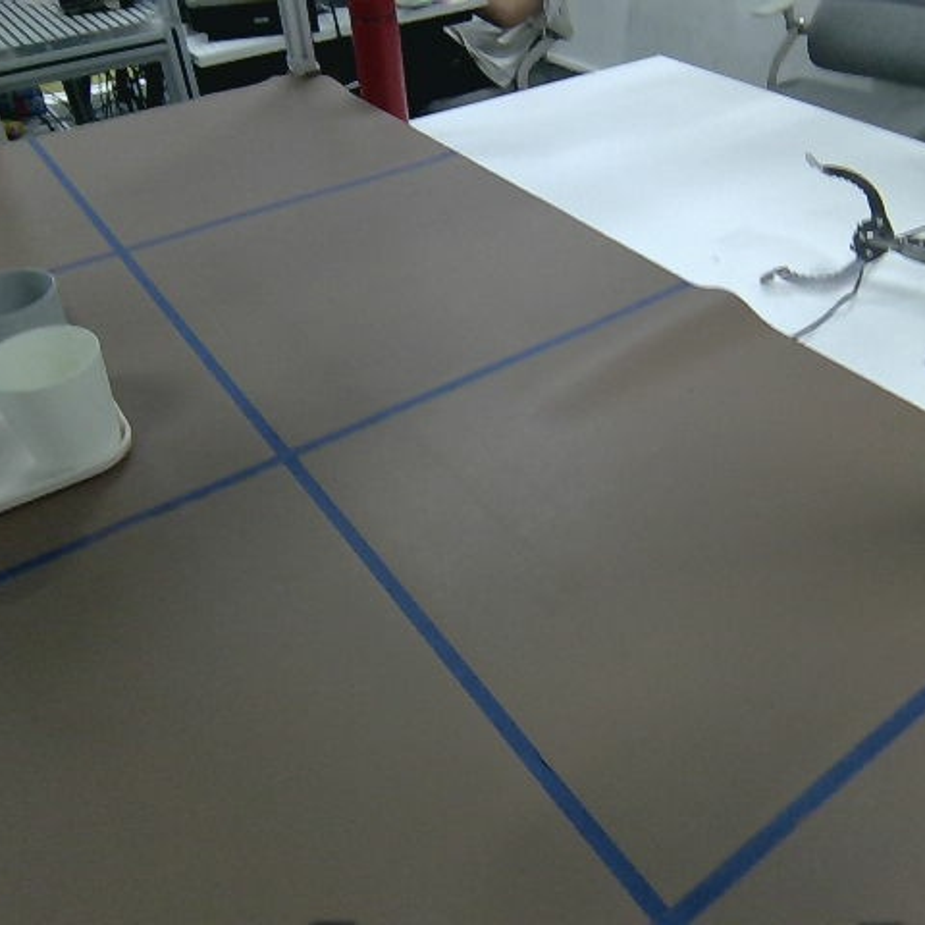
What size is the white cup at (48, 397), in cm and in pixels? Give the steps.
Actual size ≈ 10.0 cm
Edge pixels: (29, 329), (68, 468)
Size in the image = sqrt((68 - 29)^2 + (468 - 329)^2) = 144 px
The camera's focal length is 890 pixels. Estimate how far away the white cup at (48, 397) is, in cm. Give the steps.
Depth = focal length * actual size / size in the image = 890 * 10.0 / 144 = 61.8 cm
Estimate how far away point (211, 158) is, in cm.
107.9
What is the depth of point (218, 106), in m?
1.227
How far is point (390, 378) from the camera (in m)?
0.712
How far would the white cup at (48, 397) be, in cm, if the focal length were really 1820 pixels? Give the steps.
Depth = focal length * actual size / size in the image = 1820 * 10.0 / 144 = 126.4 cm
